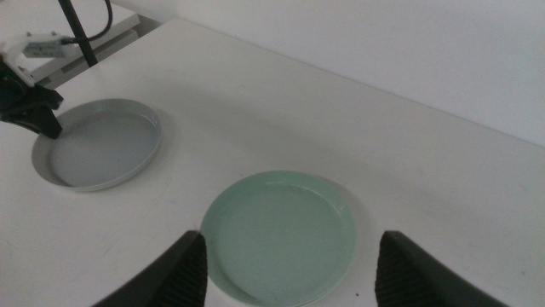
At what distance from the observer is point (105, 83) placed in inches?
28.82

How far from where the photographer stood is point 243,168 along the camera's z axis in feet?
1.803

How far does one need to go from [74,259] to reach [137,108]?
0.891 feet

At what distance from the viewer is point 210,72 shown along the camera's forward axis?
725 millimetres

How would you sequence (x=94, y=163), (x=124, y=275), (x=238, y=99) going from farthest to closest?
(x=238, y=99), (x=94, y=163), (x=124, y=275)

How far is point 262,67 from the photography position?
0.717 meters

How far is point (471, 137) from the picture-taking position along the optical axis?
21.69 inches

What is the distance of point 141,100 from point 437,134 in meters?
0.489

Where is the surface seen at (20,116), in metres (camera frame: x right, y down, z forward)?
(-0.329, -0.052, 0.517)

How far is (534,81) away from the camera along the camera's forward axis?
19.42 inches

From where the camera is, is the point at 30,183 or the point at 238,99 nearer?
the point at 30,183

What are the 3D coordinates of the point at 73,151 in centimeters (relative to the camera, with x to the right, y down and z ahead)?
(-30.2, -0.6, 60.5)

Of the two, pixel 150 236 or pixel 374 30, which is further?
pixel 374 30

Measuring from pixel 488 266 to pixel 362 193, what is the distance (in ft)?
0.522

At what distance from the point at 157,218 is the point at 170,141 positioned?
0.145 meters

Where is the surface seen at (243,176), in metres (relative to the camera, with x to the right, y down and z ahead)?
(-0.033, 0.029, 0.541)

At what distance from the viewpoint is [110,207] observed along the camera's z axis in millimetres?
522

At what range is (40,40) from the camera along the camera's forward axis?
550 millimetres

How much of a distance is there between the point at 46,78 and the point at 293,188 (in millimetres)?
593

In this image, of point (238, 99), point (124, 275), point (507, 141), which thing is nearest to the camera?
point (124, 275)

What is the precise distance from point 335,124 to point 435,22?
193 mm

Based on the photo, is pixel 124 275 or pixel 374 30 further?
pixel 374 30

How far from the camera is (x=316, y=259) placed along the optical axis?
17.37 inches
